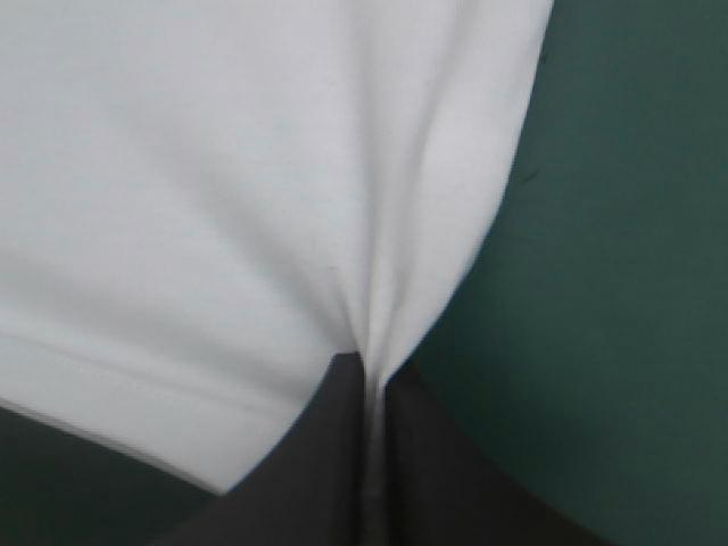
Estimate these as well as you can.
Which is the far one, the spot at pixel column 432, row 518 or the spot at pixel column 536, row 152?
the spot at pixel column 536, row 152
Any idea how far the spot at pixel column 296, row 511 is from the spot at pixel column 488, row 494, in centimetres?
2.4 cm
9 cm: is the spot at pixel column 590, row 511 farther than that from the camera?
yes
Can you tell how far the spot at pixel column 488, row 494 is from the camera, in centimetres?
7.0 cm
